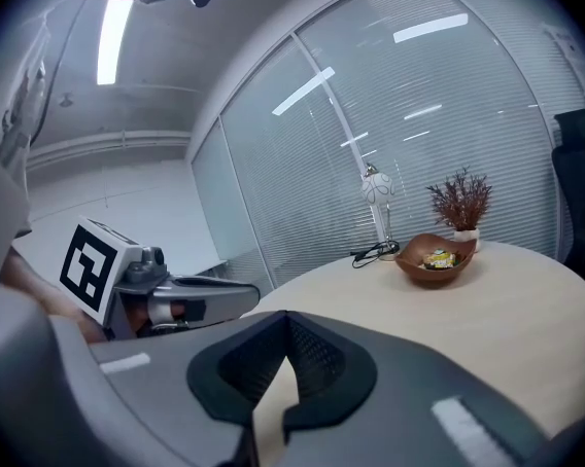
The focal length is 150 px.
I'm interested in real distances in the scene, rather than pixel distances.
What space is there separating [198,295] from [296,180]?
1.047 metres

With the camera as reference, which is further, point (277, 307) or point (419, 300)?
point (277, 307)

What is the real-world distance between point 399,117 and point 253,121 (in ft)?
3.603

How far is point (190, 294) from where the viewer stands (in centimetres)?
11.1

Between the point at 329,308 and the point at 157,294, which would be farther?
the point at 329,308

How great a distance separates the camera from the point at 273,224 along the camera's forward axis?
4.292 ft

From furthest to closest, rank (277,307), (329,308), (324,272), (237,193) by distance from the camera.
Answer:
1. (237,193)
2. (324,272)
3. (277,307)
4. (329,308)

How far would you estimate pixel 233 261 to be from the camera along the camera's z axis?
1931 mm

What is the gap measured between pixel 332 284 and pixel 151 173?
2751 mm

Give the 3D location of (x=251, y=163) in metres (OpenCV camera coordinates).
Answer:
(-0.356, -0.626, 1.282)

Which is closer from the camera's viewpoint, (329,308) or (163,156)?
(329,308)

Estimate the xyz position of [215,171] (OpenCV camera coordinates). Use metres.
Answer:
(-0.916, -0.753, 1.678)

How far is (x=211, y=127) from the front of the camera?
1.537m

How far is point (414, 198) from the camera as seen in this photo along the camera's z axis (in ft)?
2.154

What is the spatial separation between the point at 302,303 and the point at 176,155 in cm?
289.6

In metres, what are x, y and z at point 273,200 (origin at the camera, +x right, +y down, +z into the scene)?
(-0.154, -0.272, 1.239)

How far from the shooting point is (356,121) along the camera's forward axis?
0.717m

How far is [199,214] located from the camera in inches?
84.00

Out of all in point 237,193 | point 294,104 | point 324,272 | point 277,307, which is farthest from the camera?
point 237,193

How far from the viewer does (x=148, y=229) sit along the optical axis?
5.306ft

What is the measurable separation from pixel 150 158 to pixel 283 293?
9.172 feet

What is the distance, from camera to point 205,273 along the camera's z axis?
2002 millimetres

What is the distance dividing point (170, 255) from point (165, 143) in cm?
169.7
